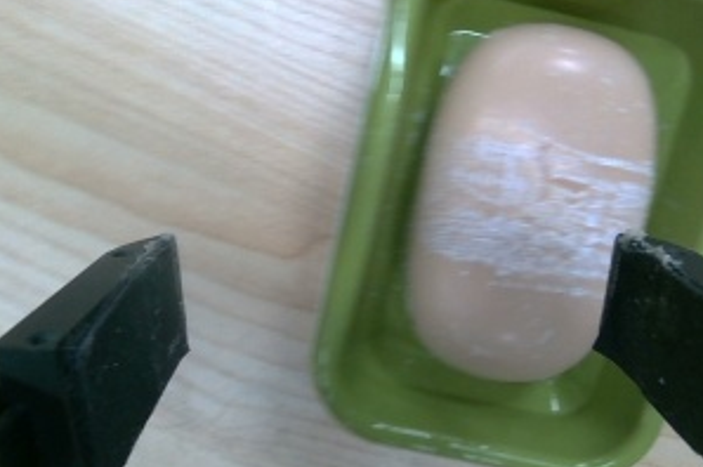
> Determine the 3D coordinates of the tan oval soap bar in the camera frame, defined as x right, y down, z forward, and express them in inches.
(1.6, -0.6, 4.6)
